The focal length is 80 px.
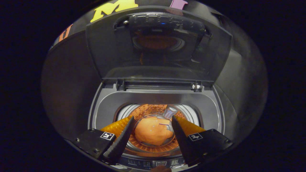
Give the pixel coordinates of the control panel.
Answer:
[153, 164]

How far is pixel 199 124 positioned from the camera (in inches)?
7.19

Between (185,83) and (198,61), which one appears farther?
(185,83)

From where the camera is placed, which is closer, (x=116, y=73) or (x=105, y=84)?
(x=116, y=73)

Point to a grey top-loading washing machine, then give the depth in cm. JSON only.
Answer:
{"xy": [153, 99], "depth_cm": 20.3}

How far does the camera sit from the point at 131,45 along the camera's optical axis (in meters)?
0.126

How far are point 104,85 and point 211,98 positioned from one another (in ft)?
1.035

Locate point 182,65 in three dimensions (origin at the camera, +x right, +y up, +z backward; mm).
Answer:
(60, 56, -158)

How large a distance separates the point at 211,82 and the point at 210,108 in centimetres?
8.9

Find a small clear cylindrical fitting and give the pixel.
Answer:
[170, 112]

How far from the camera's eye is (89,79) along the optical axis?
7.72 inches

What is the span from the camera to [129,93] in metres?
0.184

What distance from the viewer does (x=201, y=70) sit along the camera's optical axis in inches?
6.41

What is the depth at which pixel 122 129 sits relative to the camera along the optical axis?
0.092m

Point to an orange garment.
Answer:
(153,133)

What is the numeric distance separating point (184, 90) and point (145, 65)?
11.9 centimetres

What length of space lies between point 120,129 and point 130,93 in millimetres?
109

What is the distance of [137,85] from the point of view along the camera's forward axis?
19.2 centimetres

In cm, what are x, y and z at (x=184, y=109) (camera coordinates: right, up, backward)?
(9.4, -8.2, -22.5)

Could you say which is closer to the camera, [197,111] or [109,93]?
[109,93]

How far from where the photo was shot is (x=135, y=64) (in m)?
0.159

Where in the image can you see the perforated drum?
(153, 147)
